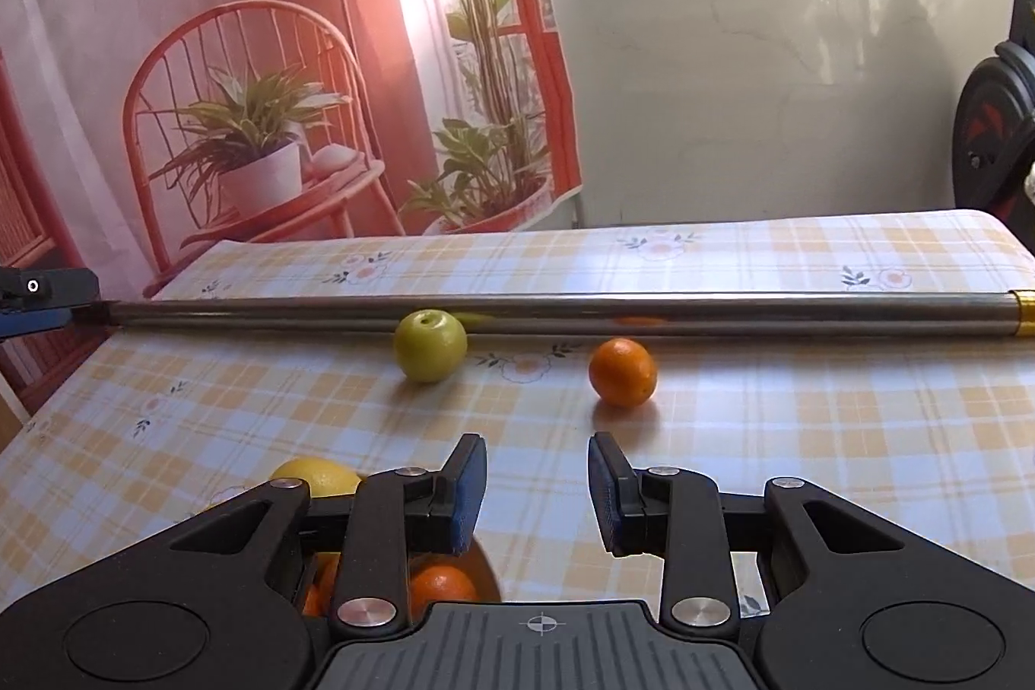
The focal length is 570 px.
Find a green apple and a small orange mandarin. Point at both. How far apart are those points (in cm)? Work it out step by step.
Green apple: at (428, 342), depth ~ 34.4 cm
Small orange mandarin: at (622, 370), depth ~ 30.1 cm
Gap in the image plane ~ 11.3 cm
Depth gap = 34.4 - 30.1 = 4.3 cm
Straight-line distance = sqrt(gap in the image plane**2 + depth gap**2) = sqrt(11.3**2 + 4.3**2) = 12.1 cm
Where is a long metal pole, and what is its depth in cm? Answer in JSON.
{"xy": [571, 314], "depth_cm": 36.3}
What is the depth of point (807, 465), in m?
0.25
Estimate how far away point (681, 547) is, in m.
0.07
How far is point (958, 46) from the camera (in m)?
1.00
